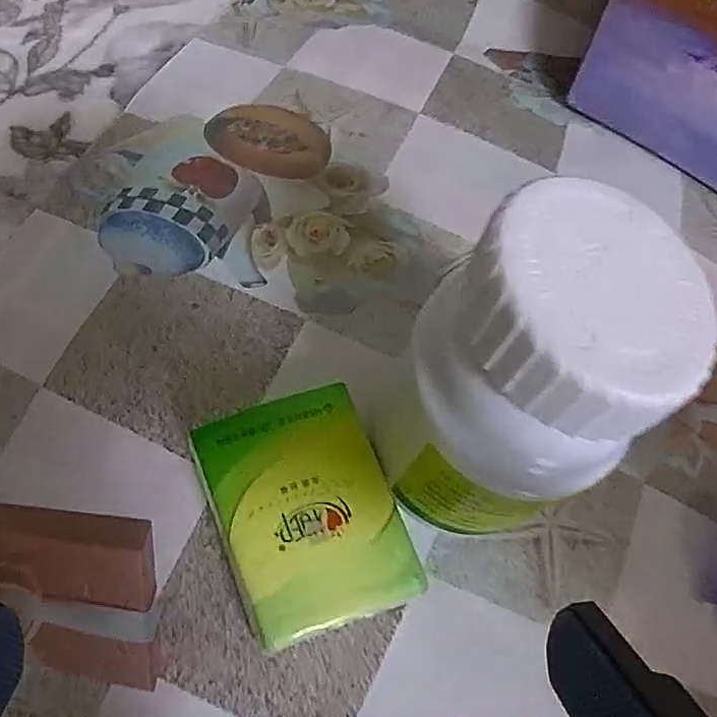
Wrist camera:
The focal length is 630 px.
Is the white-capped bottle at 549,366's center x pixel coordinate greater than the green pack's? yes
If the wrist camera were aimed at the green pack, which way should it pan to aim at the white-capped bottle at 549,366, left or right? right
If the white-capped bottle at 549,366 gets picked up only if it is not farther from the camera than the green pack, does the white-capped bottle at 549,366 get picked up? yes
